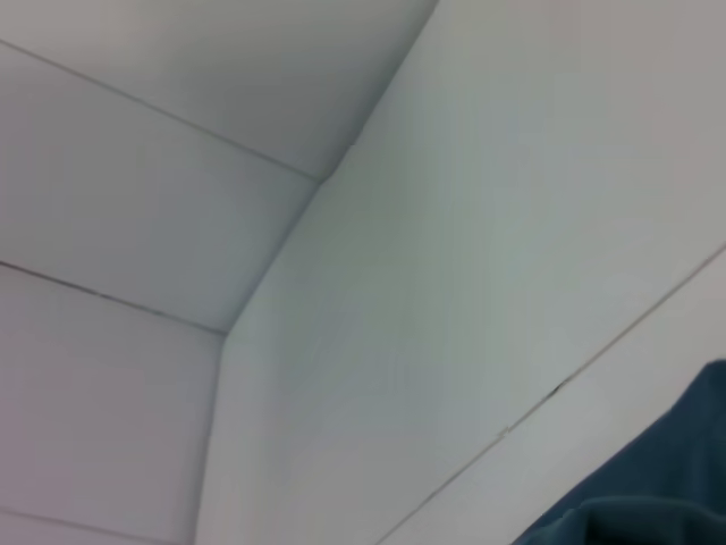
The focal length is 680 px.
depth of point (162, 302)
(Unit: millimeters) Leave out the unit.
1180

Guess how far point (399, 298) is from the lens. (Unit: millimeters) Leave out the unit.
652

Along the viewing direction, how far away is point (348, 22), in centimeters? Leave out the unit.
85

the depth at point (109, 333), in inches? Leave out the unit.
45

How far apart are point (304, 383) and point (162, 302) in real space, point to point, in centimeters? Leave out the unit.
47

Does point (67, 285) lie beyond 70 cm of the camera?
Yes

